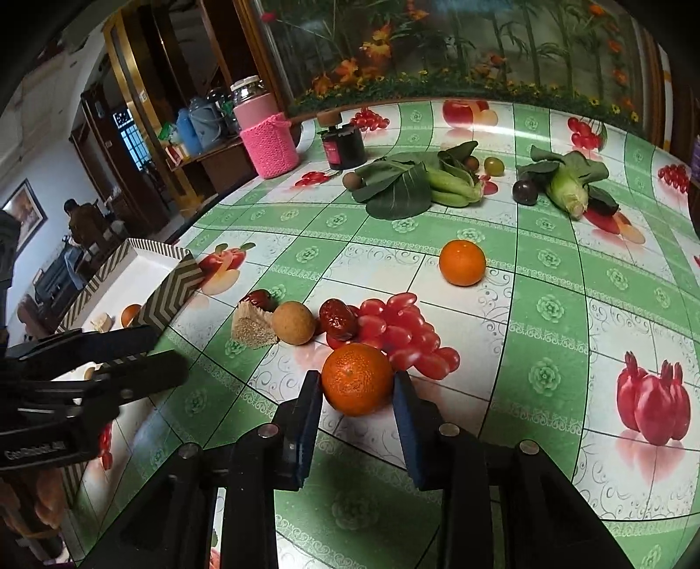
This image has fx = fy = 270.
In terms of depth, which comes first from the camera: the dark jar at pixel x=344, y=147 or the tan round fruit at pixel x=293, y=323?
the tan round fruit

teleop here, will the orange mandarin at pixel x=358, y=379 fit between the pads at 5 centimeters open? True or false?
true

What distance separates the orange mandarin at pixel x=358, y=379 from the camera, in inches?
about 4.2 inches

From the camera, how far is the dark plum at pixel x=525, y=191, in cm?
about 20.3 centimeters

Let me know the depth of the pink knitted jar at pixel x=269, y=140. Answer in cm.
about 35.0 centimeters

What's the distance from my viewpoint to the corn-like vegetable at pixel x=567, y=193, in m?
about 0.175 meters

